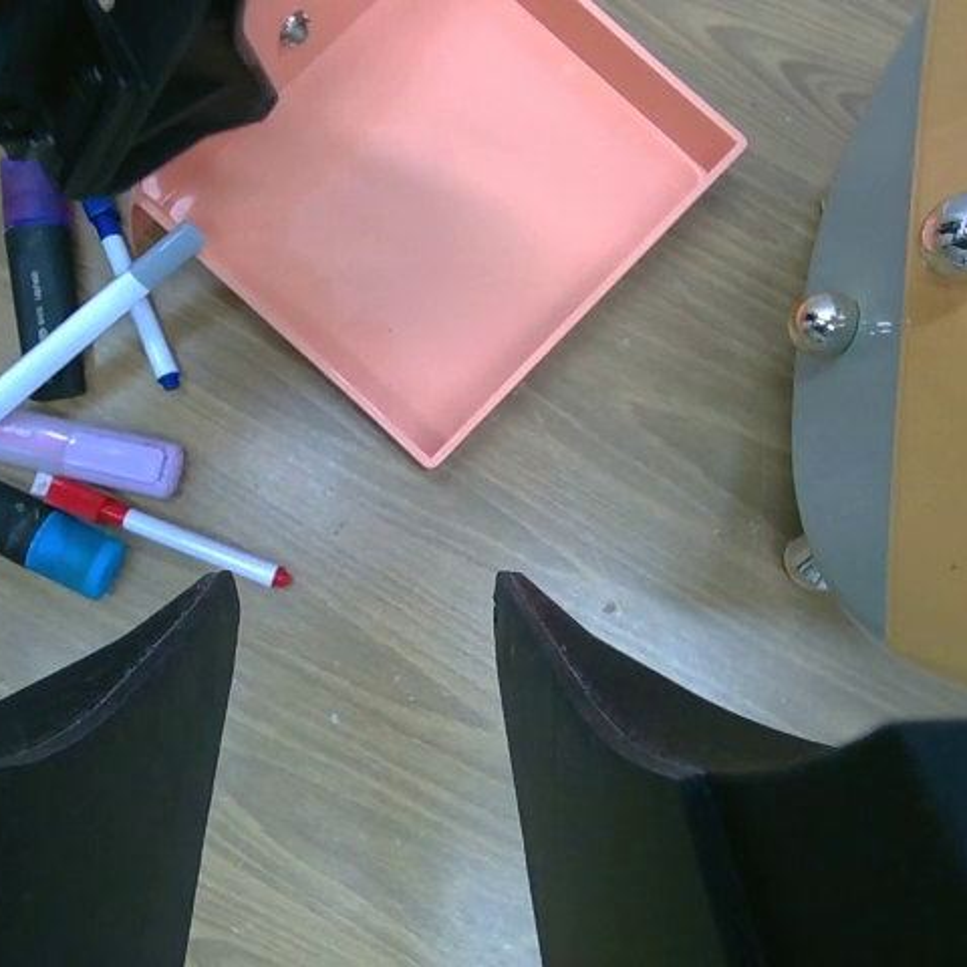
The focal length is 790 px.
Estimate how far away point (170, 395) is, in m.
0.340
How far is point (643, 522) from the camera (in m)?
0.329
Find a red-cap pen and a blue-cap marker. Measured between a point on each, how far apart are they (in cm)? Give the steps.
Red-cap pen: at (91, 504), depth ~ 32.3 cm
Blue-cap marker: at (11, 522), depth ~ 32.0 cm
Offset in the image plane ~ 3.3 cm
Depth offset = 32.3 - 32.0 = 0.3 cm
Straight-line distance = sqrt(offset in the image plane**2 + depth offset**2) = sqrt(3.3**2 + 0.3**2) = 3.3 cm
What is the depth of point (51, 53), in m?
0.185
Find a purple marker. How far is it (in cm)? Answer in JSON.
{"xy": [37, 216], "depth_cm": 33.5}
